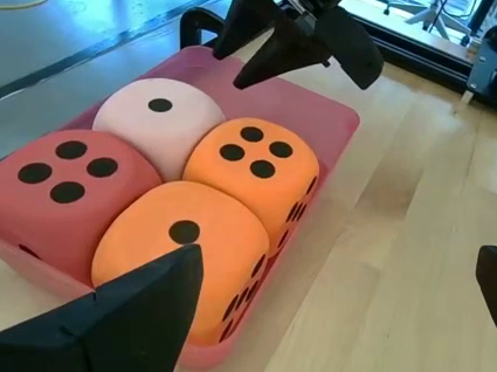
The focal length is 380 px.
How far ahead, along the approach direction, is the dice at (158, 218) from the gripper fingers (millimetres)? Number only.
98
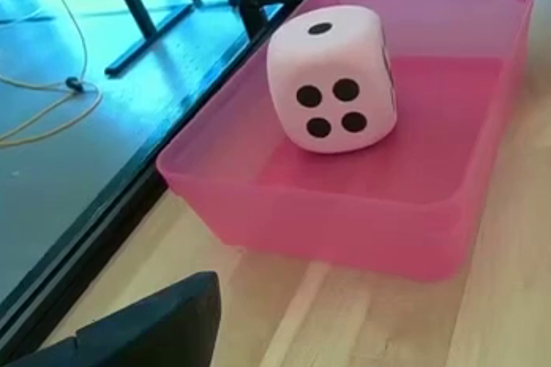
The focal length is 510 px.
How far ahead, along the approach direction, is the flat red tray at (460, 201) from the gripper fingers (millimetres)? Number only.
124
